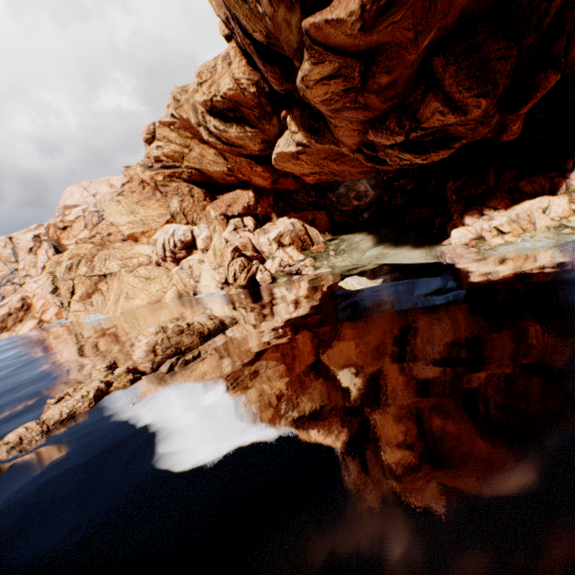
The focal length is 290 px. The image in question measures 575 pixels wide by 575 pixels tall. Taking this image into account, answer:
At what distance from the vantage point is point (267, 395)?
43.5ft

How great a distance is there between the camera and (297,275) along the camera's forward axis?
4200 cm

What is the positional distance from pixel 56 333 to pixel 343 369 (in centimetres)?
5475

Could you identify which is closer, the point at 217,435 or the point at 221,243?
the point at 217,435

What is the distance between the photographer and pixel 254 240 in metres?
48.8

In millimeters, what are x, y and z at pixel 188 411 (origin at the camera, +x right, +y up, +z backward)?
(-4702, -5894, -13617)

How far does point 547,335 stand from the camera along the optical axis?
1223cm

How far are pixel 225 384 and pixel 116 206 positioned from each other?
63.7m

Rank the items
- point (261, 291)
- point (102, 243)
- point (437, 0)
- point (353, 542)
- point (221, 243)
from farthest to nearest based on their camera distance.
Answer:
point (102, 243), point (221, 243), point (261, 291), point (437, 0), point (353, 542)

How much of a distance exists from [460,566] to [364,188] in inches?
2823

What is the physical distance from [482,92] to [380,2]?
11.9 meters

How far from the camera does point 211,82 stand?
37219 mm

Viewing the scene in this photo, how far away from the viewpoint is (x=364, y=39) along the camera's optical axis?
60.0ft

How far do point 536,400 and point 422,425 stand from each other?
360 cm

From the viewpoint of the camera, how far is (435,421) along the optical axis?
364 inches

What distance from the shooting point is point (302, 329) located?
2044 cm

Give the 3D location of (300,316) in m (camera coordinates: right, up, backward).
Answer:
(1.05, -2.36, -23.27)

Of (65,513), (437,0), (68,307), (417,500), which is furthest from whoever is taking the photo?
(68,307)

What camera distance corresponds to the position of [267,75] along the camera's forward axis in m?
31.1

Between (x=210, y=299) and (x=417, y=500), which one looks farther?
(x=210, y=299)

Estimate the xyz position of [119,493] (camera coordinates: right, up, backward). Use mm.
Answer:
(-5695, -6970, -9719)

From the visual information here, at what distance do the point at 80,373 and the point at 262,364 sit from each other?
1752 centimetres

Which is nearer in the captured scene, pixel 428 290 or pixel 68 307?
pixel 428 290
